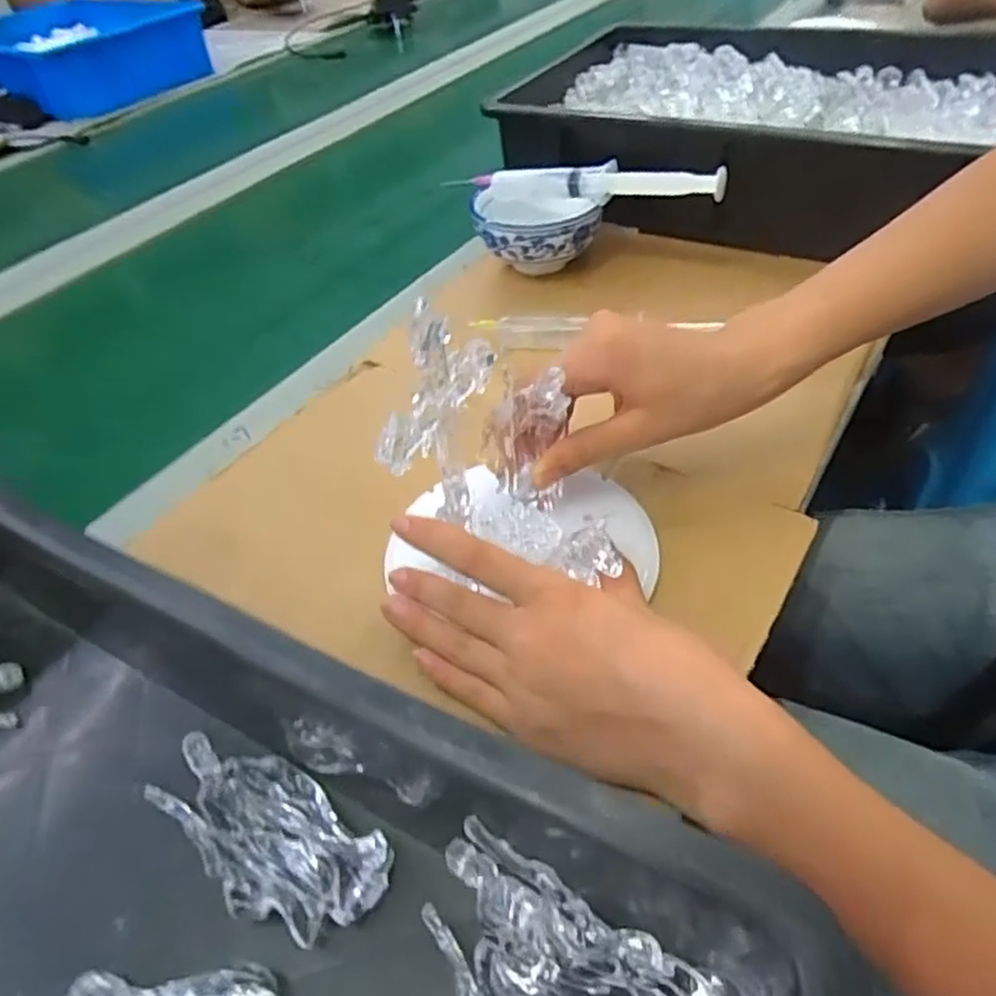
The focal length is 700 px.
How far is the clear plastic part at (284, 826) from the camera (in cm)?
25.0
